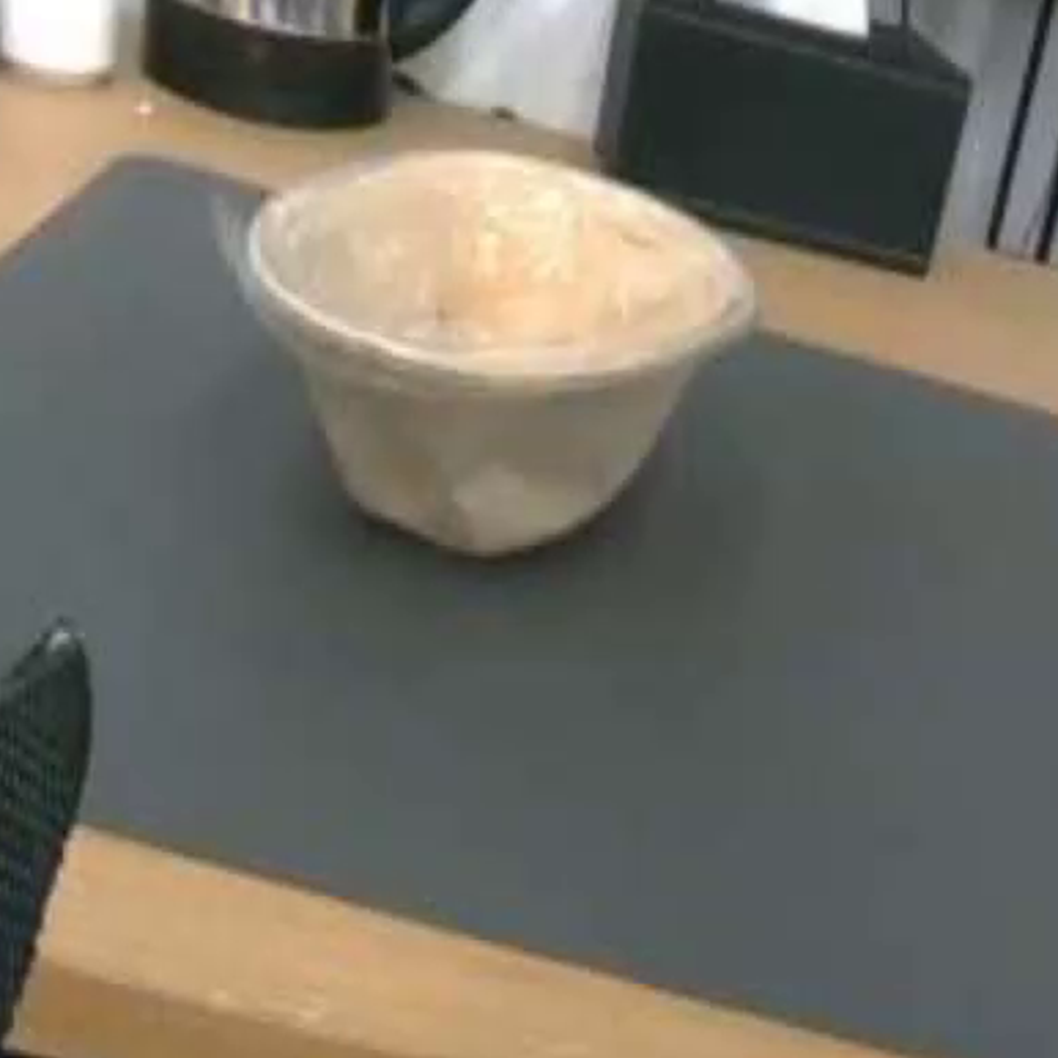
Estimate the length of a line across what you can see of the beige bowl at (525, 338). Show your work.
Actual size: about 14.0 cm
Edges: (434, 153), (606, 503)
Size in the image = sqrt((606 - 434)^2 + (503 - 153)^2) = 390 px
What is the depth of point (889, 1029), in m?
0.30
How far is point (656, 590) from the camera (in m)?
0.43
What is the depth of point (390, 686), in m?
0.36
